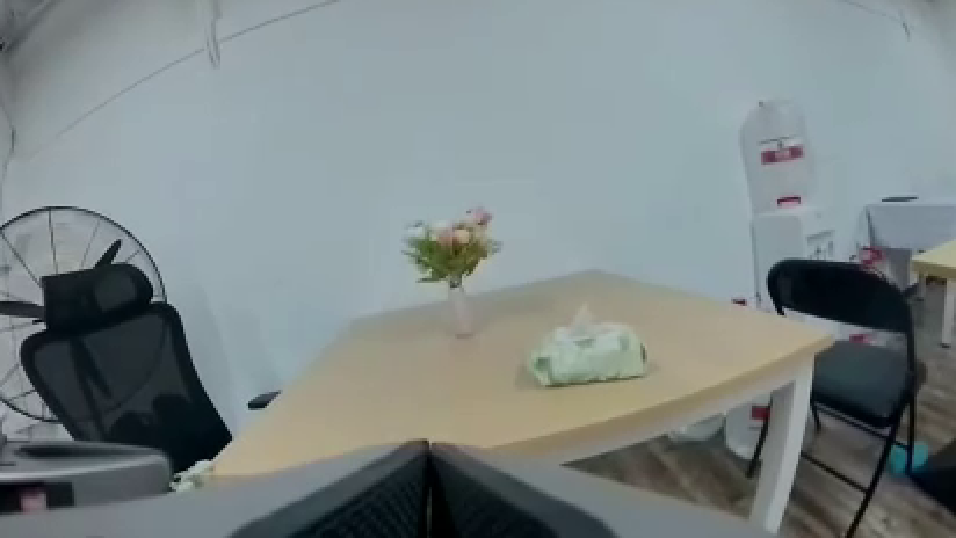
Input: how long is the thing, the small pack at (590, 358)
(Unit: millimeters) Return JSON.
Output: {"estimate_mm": 159}
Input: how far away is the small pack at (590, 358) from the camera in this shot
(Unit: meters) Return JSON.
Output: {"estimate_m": 0.464}
